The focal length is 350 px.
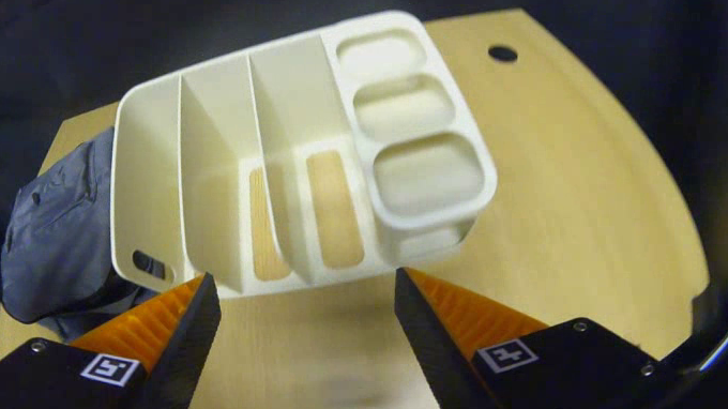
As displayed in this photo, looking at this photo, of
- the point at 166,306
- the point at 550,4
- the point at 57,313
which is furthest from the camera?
the point at 550,4

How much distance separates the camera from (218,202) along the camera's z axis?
14.52 inches

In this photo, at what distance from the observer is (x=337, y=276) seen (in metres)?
0.38

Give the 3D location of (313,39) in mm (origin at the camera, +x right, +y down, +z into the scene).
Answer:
(-46, -189, 307)

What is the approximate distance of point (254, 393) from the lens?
313 millimetres

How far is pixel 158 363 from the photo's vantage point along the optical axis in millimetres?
80

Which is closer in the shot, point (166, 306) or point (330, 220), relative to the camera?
point (166, 306)

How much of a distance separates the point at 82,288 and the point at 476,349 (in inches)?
16.70

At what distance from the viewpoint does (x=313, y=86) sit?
1.195 ft

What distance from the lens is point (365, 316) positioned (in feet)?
1.17

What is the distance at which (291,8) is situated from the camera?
46.1 centimetres

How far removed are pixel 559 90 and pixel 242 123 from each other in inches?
18.74

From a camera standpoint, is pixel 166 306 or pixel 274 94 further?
pixel 274 94

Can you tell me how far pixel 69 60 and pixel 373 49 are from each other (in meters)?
0.52

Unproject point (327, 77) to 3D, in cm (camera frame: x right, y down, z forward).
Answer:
(-3.8, -16.0, 35.8)

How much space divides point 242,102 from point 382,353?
1.160 feet

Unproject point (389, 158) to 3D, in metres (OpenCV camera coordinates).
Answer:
(0.019, -0.037, 0.247)

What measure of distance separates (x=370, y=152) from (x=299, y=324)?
0.24 metres

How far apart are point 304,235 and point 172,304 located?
0.28m

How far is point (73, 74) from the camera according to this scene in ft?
1.31

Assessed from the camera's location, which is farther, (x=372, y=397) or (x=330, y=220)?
(x=330, y=220)

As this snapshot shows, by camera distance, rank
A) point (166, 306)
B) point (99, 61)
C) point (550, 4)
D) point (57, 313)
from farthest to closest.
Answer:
point (550, 4) > point (99, 61) > point (57, 313) > point (166, 306)

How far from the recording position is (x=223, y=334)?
1.154 feet
